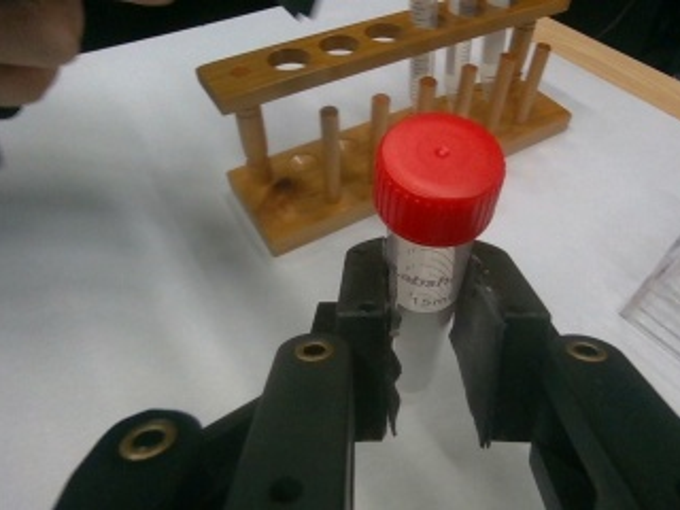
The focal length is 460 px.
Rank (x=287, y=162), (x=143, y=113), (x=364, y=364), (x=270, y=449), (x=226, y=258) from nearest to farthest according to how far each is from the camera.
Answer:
(x=270, y=449) < (x=364, y=364) < (x=226, y=258) < (x=287, y=162) < (x=143, y=113)

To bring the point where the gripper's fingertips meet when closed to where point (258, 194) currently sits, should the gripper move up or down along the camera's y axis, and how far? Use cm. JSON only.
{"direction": "up", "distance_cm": 4.2}

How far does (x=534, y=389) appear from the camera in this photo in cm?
7.4

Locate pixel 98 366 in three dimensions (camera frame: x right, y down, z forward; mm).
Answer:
(-113, 53, 227)

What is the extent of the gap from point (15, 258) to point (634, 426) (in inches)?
12.14

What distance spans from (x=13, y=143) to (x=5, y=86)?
196 millimetres

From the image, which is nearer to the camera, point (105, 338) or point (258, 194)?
point (105, 338)

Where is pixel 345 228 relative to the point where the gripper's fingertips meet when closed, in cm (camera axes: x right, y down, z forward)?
(-1.4, -2.2, 16.9)

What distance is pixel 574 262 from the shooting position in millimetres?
257

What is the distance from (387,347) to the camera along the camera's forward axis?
0.251 feet

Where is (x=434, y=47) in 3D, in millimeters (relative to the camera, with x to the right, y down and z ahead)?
(55, -119, 261)

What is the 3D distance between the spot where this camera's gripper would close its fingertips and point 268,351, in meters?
0.135

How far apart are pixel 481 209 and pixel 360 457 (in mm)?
163

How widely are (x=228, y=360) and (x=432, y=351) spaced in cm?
15.0

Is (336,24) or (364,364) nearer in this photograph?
(364,364)

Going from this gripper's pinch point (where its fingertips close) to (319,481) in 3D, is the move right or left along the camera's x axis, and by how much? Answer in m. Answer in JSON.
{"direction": "left", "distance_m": 0.020}

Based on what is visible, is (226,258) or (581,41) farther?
(581,41)

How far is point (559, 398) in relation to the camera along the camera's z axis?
0.062 metres

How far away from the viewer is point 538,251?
0.263m

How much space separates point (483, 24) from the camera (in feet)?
0.878

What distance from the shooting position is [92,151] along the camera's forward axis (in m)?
0.335

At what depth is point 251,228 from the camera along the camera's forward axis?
28.3 cm

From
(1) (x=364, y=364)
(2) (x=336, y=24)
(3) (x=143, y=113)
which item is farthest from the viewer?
(2) (x=336, y=24)

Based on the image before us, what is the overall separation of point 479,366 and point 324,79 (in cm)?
19.3

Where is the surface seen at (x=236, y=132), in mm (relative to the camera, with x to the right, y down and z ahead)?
(-75, -90, 347)

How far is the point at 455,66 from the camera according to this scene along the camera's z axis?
29.8cm

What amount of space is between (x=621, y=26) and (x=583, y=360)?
5.263 ft
